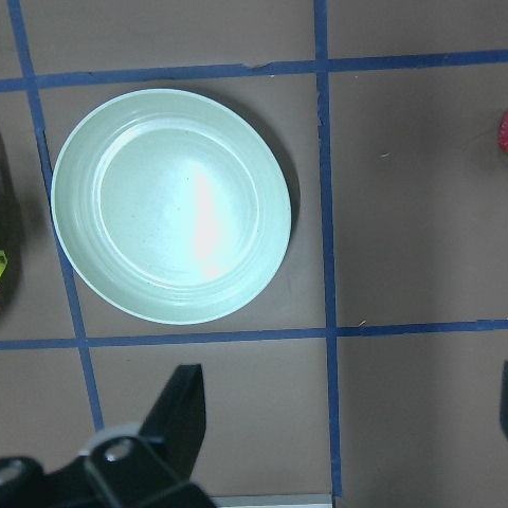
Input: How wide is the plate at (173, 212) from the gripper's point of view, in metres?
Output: 0.197
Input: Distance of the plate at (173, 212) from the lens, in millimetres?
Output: 430
